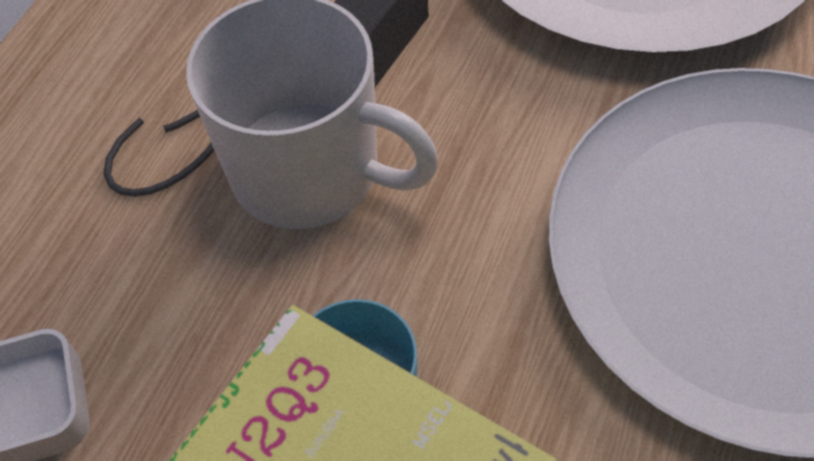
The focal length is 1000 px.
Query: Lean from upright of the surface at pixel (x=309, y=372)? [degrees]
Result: 90
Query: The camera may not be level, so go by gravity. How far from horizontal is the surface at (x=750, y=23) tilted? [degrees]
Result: 25
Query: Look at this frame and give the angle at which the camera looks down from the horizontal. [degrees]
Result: 58
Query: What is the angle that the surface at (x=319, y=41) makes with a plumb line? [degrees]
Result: 2
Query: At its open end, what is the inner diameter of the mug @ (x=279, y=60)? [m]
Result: 0.080
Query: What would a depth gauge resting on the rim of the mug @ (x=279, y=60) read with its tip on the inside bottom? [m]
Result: 0.075
